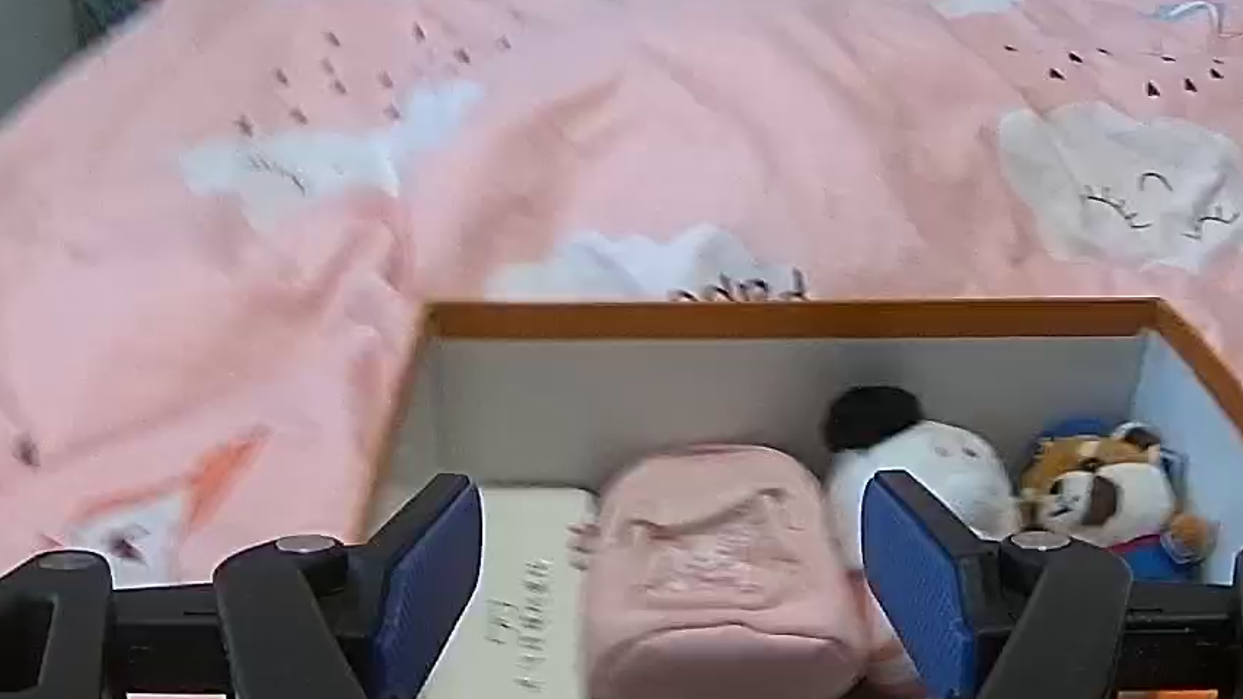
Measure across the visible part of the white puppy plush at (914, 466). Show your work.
True span ≈ 6.5 cm
Opposite edges: (827, 484), (994, 450)
Apparent span = √((994 - 827)² + (484 - 450)²) = 170 px
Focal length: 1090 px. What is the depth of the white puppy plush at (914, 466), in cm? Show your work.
Distance from the camera = focal length · true span / apparent span = 1090 · 6.5 / 170 = 41.7 cm
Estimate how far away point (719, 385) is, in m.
0.419
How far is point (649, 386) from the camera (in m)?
0.418
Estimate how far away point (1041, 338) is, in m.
0.419
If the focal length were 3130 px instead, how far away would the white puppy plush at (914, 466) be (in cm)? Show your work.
Distance from the camera = focal length · true span / apparent span = 3130 · 6.5 / 170 = 119.7 cm
